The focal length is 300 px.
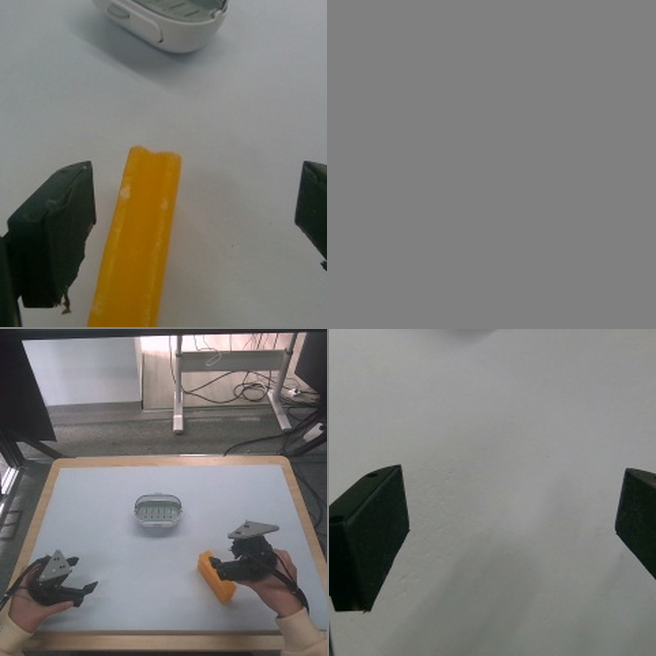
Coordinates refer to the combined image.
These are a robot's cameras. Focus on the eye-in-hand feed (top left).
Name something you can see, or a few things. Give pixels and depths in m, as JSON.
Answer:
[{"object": "block", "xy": [138, 235], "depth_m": 0.135}, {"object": "pale grey tabletop", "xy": [305, 103], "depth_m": 0.255}]

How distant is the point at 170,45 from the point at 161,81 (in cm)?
3.1

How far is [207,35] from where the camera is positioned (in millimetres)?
250

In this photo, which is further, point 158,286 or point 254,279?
point 254,279

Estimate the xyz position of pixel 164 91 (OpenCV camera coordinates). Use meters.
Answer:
(0.001, -0.062, 0.257)

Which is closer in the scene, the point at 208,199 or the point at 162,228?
the point at 162,228

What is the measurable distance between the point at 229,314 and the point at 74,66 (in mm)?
236

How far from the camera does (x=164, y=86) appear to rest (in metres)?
0.260

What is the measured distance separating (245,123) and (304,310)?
0.465ft

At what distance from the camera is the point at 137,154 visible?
154mm

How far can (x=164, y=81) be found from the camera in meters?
0.263

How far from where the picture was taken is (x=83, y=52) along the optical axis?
277 mm

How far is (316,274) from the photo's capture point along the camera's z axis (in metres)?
0.193

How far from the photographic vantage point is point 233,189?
21.8 centimetres

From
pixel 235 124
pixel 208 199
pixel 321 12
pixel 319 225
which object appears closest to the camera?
pixel 319 225

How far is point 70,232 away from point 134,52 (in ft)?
0.764

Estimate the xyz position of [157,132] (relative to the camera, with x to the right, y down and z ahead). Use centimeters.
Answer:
(-0.5, -2.5, 23.9)

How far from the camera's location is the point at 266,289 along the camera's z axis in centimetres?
18.8
